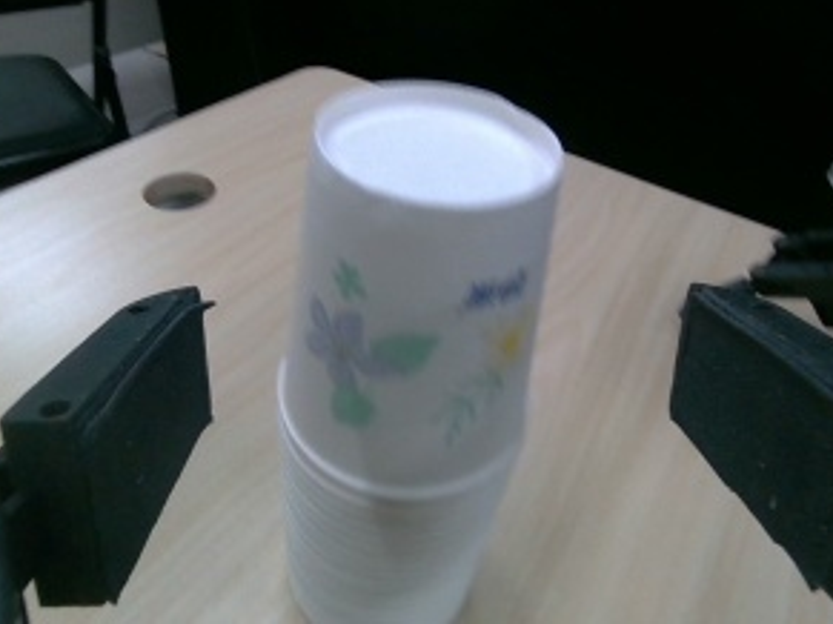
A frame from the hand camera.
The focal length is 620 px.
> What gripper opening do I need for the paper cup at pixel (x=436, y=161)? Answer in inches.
2.1
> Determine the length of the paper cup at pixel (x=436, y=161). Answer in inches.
4.1
